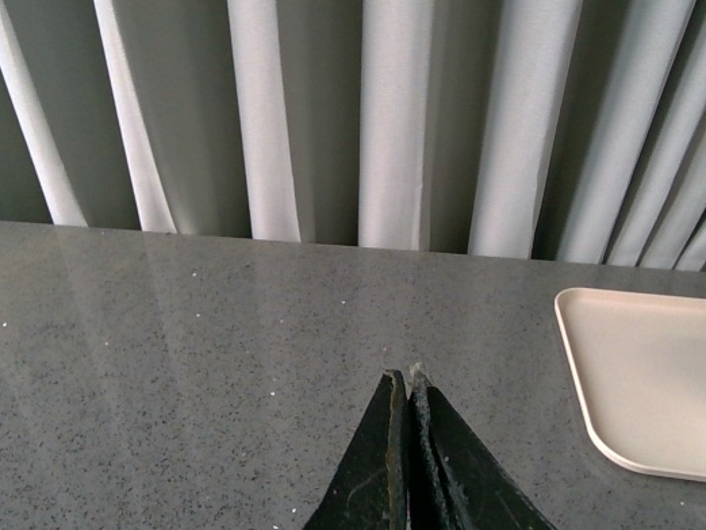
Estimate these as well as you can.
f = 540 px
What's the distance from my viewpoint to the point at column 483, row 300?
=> approximately 54.7 cm
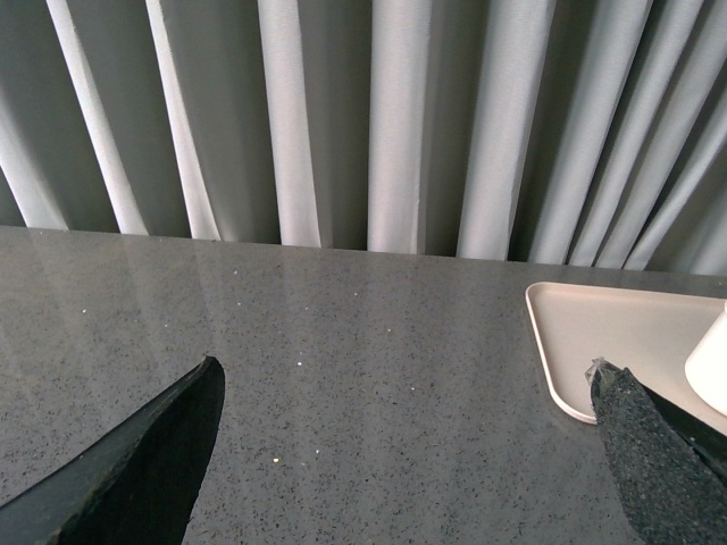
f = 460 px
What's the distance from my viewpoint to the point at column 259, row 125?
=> approximately 62.0 cm
